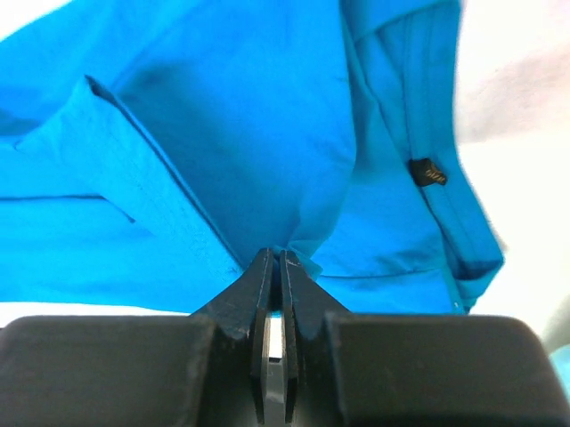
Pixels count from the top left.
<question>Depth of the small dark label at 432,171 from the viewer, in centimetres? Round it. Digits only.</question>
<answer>19</answer>
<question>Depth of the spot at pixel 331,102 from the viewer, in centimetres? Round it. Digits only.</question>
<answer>17</answer>
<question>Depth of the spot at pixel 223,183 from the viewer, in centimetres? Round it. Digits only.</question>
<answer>22</answer>
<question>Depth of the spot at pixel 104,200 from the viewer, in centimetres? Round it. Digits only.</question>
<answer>27</answer>
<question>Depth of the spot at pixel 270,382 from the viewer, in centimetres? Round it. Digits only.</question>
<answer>35</answer>
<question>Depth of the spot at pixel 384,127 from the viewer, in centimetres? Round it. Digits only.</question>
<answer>18</answer>
